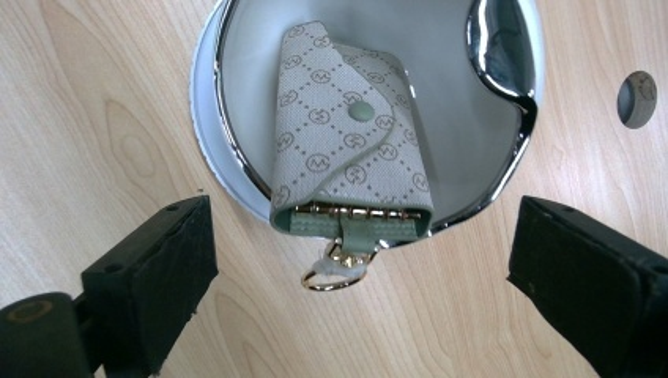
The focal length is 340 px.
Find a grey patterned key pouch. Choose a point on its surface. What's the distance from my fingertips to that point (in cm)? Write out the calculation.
Where the fingertips would meet: pixel (360, 208), depth ≈ 11.2 cm
Grey patterned key pouch: pixel (352, 197), depth ≈ 12.1 cm
Forward = object depth - fingertip depth = 12.1 - 11.2 = 0.9 cm
Right of the fingertips ≈ -0.2 cm
Down from the fingertips ≈ -0.3 cm
Straight-line distance = √(forward² + right² + down²) = √(0.9² + (-0.2)² + (-0.3)²) = 1.0 cm
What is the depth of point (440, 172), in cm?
15.0
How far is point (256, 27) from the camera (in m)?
0.15
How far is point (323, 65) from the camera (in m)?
0.15
